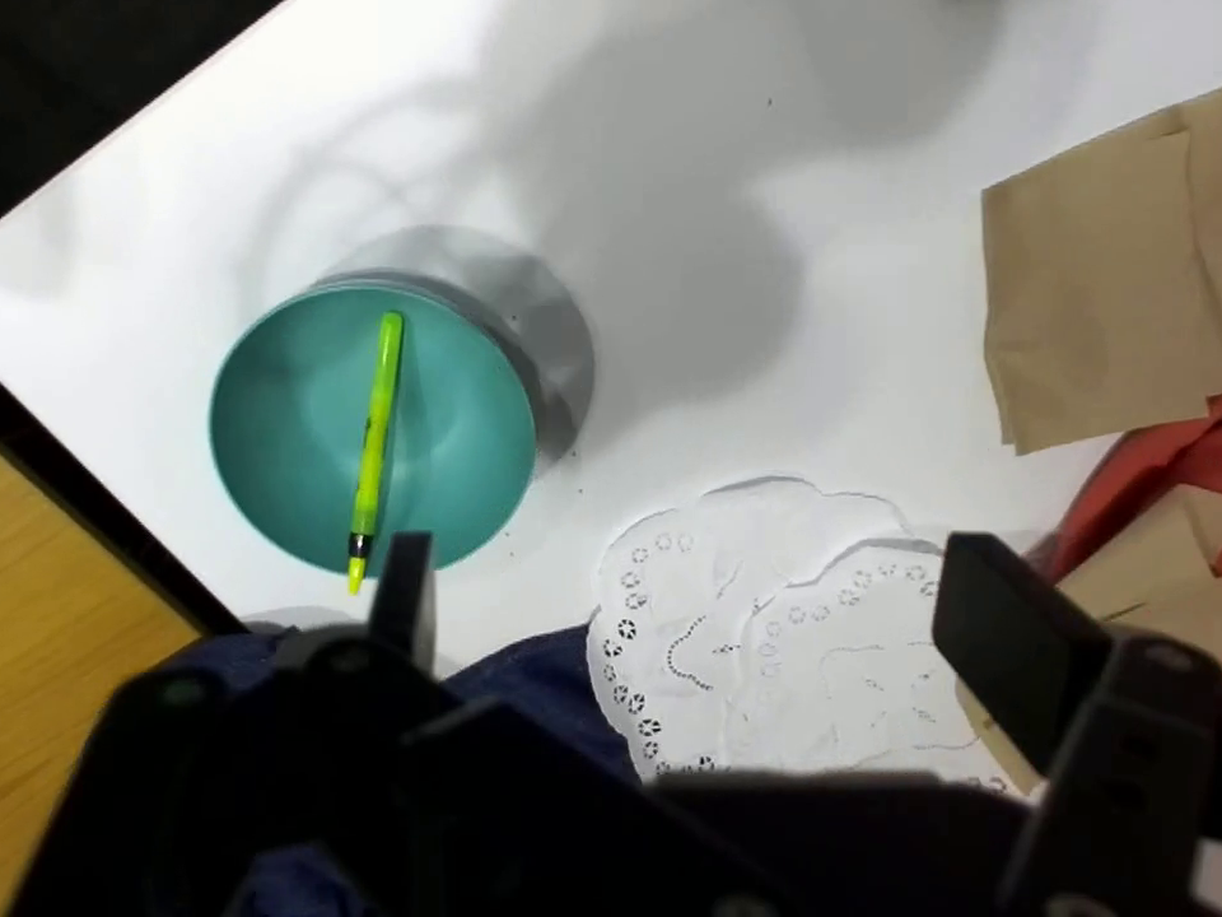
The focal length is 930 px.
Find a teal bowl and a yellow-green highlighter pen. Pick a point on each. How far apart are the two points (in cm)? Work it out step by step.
Teal bowl: pixel (293, 380), depth ≈ 54.0 cm
Yellow-green highlighter pen: pixel (373, 460), depth ≈ 52.5 cm
Offset across the image ≈ 6.7 cm
Depth offset = 54.0 − 52.5 = 1.5 cm
Total distance = √(offset across the image² + depth offset²) = √(6.7² + 1.5²) = 6.9 cm
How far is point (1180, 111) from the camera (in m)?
0.506
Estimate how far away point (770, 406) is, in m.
0.573
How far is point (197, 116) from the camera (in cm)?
47.2
